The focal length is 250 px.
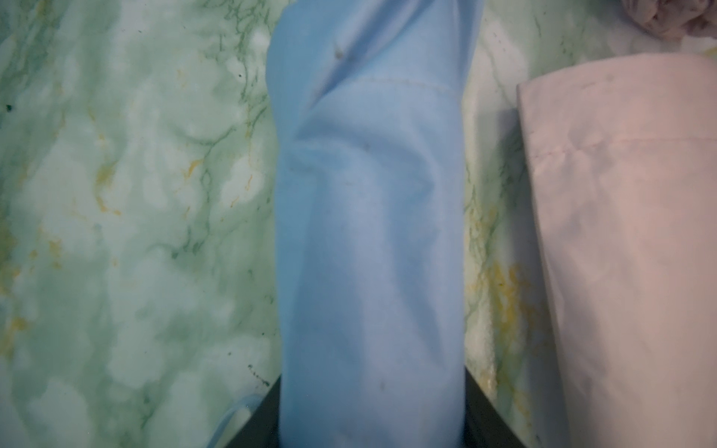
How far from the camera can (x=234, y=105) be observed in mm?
112

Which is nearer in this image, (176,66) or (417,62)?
(417,62)

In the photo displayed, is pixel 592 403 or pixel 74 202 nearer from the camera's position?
pixel 592 403

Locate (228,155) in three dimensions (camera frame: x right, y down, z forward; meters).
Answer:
(-0.063, -0.023, 0.111)

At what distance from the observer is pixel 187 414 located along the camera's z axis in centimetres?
10.9

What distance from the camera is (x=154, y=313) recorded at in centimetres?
11.1

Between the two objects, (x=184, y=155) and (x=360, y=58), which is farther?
(x=184, y=155)

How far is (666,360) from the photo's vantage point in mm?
68

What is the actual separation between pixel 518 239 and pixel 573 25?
87mm

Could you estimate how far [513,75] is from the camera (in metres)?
0.105

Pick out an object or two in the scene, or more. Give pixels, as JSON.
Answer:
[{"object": "blue sleeve", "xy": [368, 232]}]

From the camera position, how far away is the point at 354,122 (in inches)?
2.44

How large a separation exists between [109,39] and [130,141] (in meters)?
0.047

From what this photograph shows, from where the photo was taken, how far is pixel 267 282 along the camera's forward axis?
0.109 m

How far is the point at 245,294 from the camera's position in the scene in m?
0.109

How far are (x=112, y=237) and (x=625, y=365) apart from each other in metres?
0.195

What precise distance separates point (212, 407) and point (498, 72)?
181mm

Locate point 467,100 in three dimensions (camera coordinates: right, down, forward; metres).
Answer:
(0.041, -0.043, 0.106)
